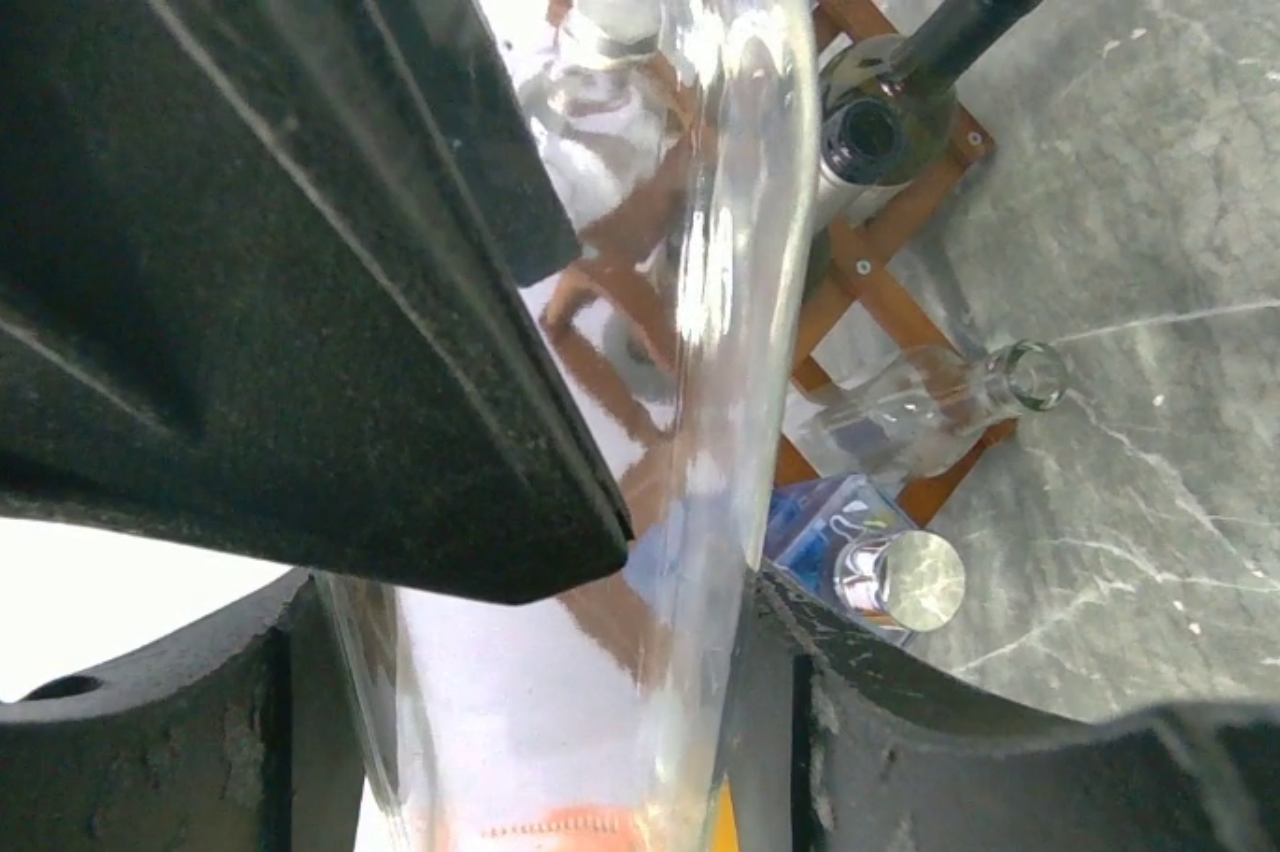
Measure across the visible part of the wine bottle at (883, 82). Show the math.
Physical size ≈ 6.7 cm
Endpoints: (838, 54), (952, 127)
Apparent size = √((952 - 838)² + (127 - 54)²) = 135 px
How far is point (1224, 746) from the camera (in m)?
0.036
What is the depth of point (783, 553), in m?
0.303
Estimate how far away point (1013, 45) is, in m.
0.425
